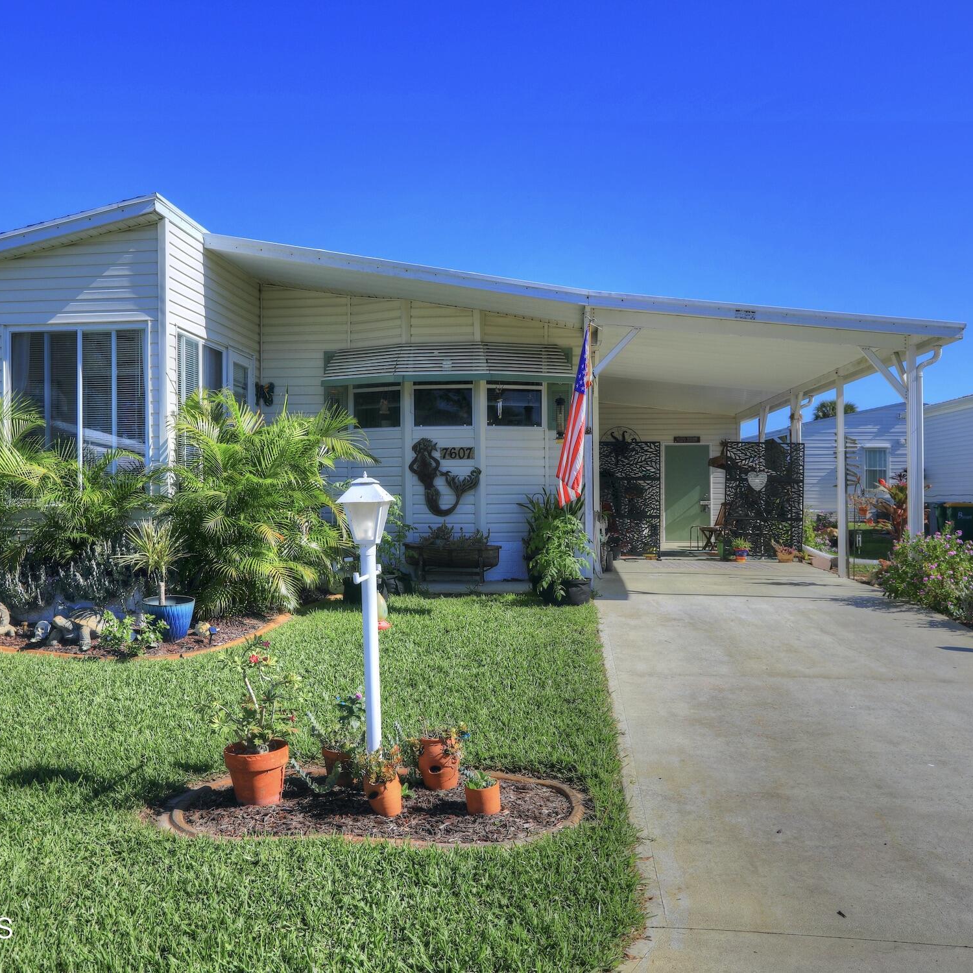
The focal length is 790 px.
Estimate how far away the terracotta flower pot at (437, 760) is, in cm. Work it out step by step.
Endpoints: (438, 738), (438, 789)
Real span ≈ 25.0 cm
Apparent span = 789 - 738 = 51 px
Distance from the camera = focal length * real span / apparent span = 790 * 25.0 / 51 = 387.3 cm
